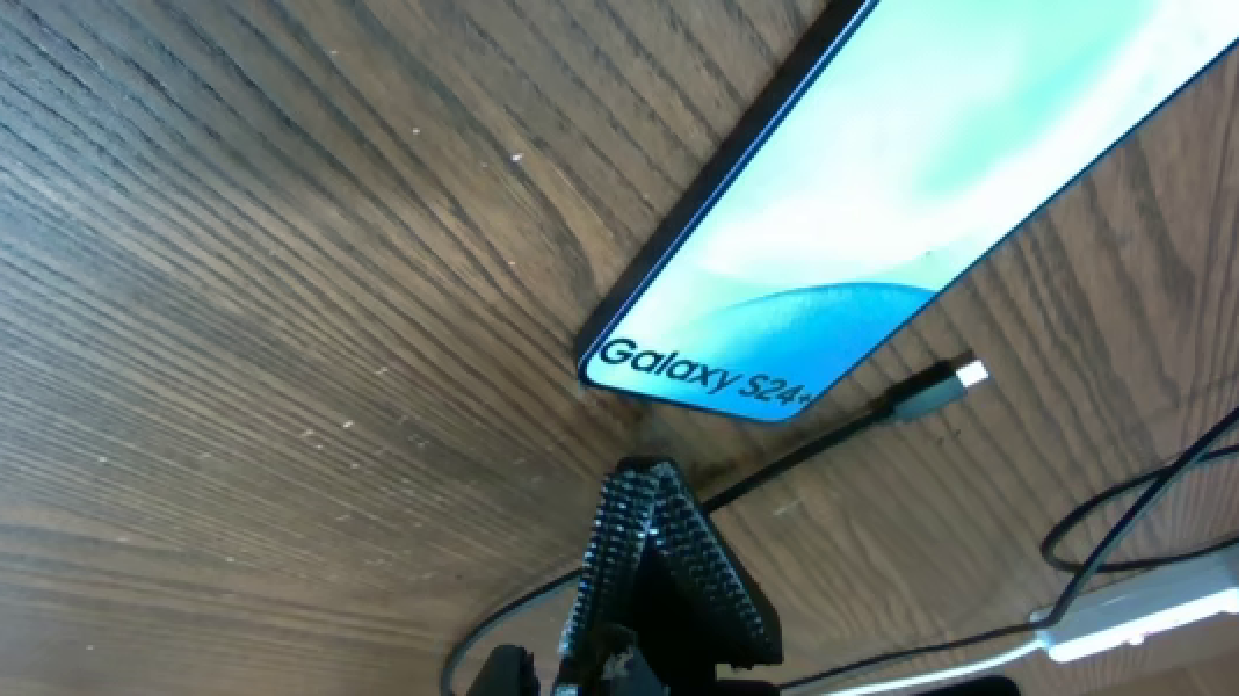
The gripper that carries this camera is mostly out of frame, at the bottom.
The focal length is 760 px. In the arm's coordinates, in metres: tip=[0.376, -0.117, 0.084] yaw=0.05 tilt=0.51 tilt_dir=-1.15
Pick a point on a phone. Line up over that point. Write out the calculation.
Phone: pixel (940, 107)
Going straight down, the gripper lands at: (447, 219)
Gap right in the picture ~ 0.092 m
Gap up in the picture ~ 0.020 m
Picture right, in the arm's axes = (cos(yaw), sin(yaw)) = (cos(0.05), sin(0.05)) = (0.999, 0.050)
Picture up, in the arm's axes = (-sin(yaw), cos(yaw)) = (-0.050, 0.999)
Move = gap right * picture right + gap up * picture up = 0.092 * (0.999, 0.050) + 0.020 * (-0.050, 0.999) = (0.091, 0.025) m
New position = tip + move = (0.376, -0.117) + (0.091, 0.025) = (0.467, -0.092) m
Length of the move = sqrt(0.091**2 + 0.025**2) = 0.094 m
Already lined up (within 0.02 m)? 0.094 >= 0.02, so no
